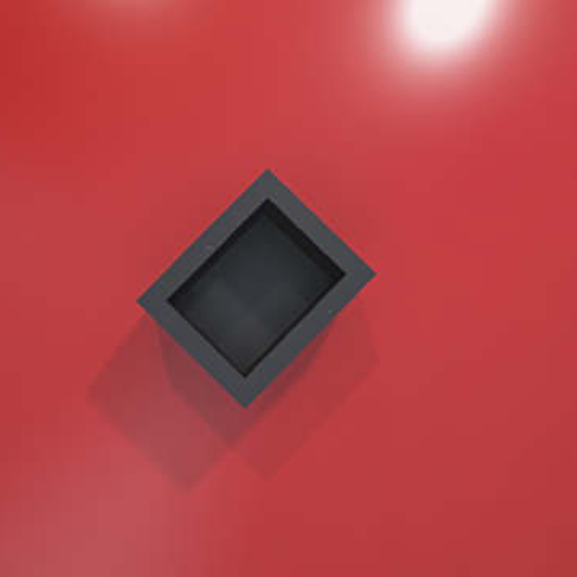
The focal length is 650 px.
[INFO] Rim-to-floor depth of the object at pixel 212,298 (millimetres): 39
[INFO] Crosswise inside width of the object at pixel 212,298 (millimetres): 46
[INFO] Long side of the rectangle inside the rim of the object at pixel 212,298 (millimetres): 60
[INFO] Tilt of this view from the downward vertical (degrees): 6
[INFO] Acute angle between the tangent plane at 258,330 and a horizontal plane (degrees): 0
